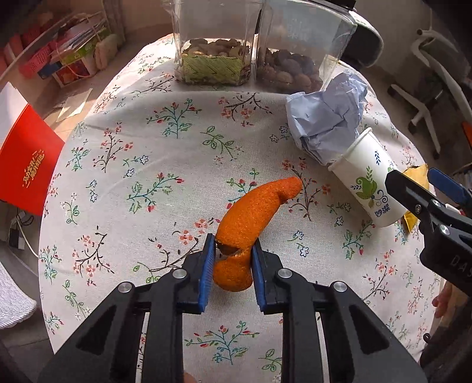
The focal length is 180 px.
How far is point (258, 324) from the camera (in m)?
0.12
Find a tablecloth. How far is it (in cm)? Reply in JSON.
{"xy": [141, 164], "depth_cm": 15.1}
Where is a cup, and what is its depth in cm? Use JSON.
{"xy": [373, 179], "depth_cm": 11.1}
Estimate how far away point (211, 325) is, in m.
0.11
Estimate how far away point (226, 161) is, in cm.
15.6
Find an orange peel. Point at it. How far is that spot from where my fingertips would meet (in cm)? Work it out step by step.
Where the fingertips would meet: pixel (232, 242), depth ≈ 13.1 cm
Orange peel: pixel (251, 218), depth ≈ 10.4 cm
Ahead = object depth − fingertip depth = 10.4 − 13.1 = -2.7 cm
Right of the fingertips ≈ 1.1 cm
Down from the fingertips ≈ -2.1 cm
Straight-line distance = √(ahead² + right² + down²) = √((-2.7)² + 1.1² + (-2.1)²) = 3.6 cm
